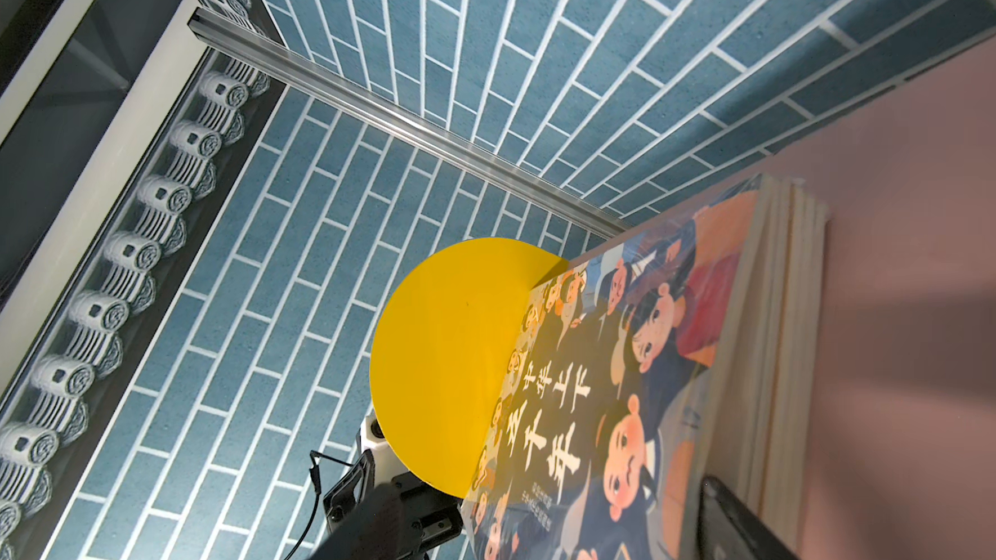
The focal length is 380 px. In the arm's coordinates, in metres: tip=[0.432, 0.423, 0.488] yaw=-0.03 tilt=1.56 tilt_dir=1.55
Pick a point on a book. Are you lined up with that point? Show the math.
Book: at (657, 384)
Going straight down, the gripper lands at: (654, 541)
Offset right in the image ≈ 0.020 m
Offset up in the image ≈ 0.037 m
Image right, in the arm's axes = (cos(yaw), sin(yaw)) = (cos(-0.03), sin(-0.03)) = (1.000, -0.030)
Image up, in the arm's axes = (-sin(yaw), cos(yaw)) = (0.030, 1.000)
Move = offset right × image right + offset up × image up = 0.020 × (1.000, -0.030) + 0.037 × (0.030, 1.000) = (0.021, 0.036) m
Goal = tip + move = (0.432, 0.423) + (0.021, 0.036) = (0.453, 0.459) m
Distance to move = √(0.021² + 0.036²) = 0.042 m
Lined up (within 0.02 m)? 0.042 ≥ 0.02, so no
